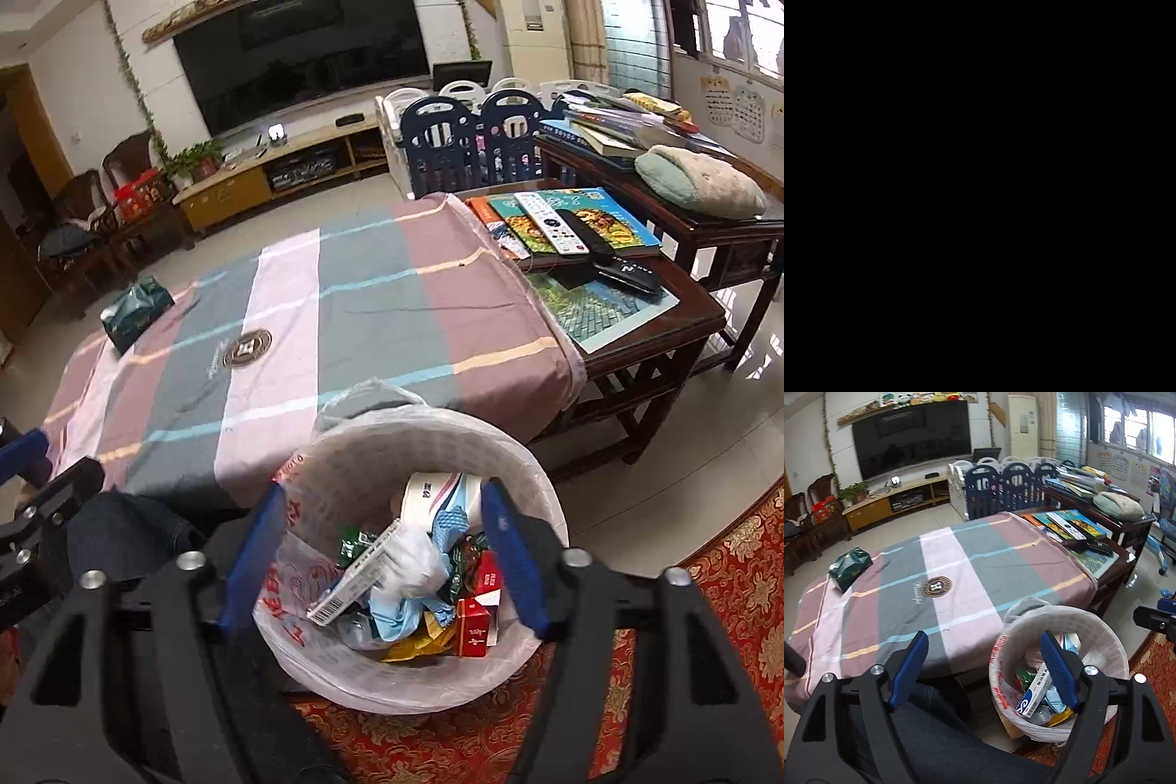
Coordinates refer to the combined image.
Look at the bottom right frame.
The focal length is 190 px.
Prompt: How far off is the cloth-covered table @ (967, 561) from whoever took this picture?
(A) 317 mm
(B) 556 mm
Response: B

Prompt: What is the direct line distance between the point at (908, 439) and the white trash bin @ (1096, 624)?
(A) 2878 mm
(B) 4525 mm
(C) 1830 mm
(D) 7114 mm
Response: A

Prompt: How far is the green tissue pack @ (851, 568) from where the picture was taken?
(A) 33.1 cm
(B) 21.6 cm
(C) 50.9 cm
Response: C

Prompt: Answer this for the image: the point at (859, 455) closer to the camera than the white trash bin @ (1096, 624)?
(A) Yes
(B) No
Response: B

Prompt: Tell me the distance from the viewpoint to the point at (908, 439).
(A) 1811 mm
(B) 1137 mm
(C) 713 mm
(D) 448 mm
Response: A

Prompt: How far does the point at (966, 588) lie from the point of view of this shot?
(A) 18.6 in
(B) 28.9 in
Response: A

